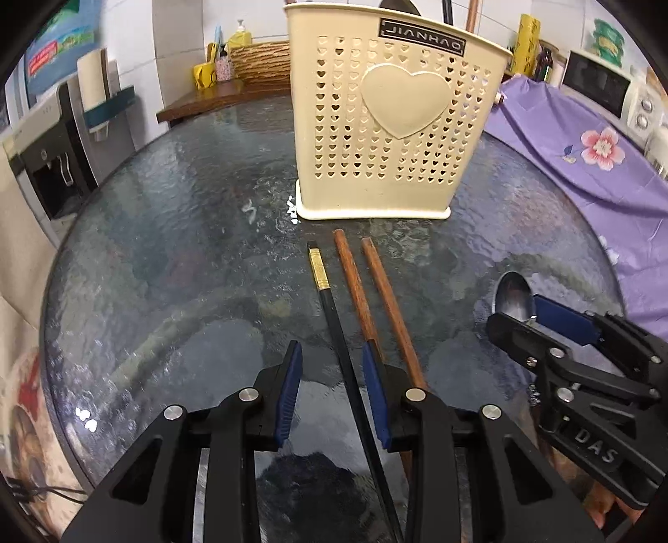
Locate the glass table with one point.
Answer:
(166, 250)

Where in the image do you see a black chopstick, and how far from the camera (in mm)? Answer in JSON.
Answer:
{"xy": [334, 309], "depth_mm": 143}

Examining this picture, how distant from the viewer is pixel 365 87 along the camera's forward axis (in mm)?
112

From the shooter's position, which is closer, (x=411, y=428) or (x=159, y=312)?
(x=411, y=428)

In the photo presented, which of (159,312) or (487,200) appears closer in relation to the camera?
(159,312)

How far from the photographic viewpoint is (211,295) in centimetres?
15.0

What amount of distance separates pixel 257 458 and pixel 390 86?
0.206 metres

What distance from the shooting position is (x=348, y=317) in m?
0.146

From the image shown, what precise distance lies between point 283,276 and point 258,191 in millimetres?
104

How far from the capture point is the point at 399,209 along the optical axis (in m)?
0.196

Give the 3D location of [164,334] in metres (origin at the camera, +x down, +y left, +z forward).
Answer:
(0.033, 0.105, 0.131)

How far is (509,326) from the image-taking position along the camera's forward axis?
106mm

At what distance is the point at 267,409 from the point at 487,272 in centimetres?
17.9

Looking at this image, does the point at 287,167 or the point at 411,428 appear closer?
the point at 411,428

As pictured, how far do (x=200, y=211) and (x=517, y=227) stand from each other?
312mm

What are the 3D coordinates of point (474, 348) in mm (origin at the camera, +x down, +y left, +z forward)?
(42, -86, 136)

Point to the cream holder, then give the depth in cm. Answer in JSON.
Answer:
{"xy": [384, 138], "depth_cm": 14.2}

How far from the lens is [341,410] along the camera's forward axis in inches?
4.50

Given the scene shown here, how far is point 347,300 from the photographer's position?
6.03 inches

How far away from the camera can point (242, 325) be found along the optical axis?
13.9 centimetres
